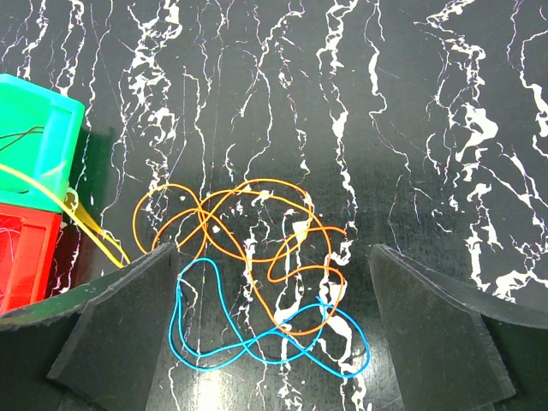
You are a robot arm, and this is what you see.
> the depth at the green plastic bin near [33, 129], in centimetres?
roughly 38.3 cm
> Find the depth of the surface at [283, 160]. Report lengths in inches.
roughly 12.8 in
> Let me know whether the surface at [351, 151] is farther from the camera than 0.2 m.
yes
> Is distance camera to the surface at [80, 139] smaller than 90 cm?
yes
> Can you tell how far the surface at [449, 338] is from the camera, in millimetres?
roughly 80 mm
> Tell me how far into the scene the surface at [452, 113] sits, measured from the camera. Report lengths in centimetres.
roughly 30.8 cm
